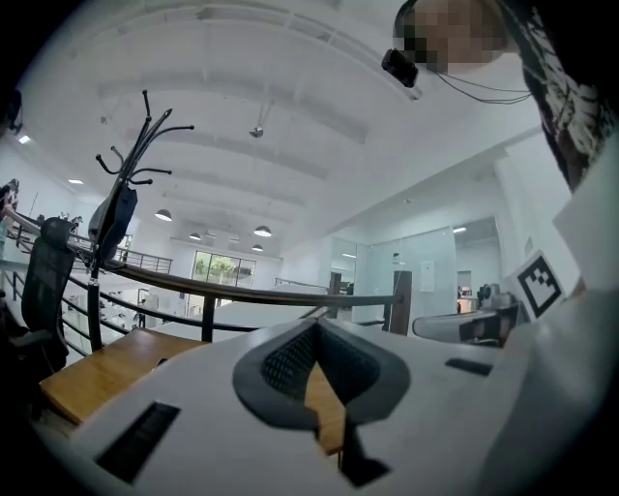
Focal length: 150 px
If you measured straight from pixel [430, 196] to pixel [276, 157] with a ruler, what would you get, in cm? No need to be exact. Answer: 389
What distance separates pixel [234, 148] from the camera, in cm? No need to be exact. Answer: 297
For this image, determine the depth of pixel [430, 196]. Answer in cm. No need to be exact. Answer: 273
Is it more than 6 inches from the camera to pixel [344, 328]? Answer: no
